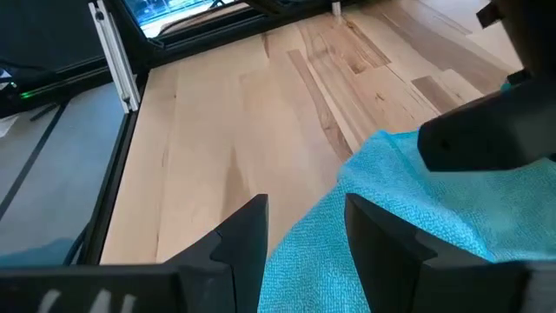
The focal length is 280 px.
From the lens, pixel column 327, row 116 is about 27.2 cm away.
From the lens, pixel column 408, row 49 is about 31.3 cm away.
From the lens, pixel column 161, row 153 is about 28.9 cm away.
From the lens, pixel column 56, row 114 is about 41.0 cm away.
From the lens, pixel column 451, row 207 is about 19.3 cm away.
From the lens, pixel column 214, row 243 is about 6.6 cm away.
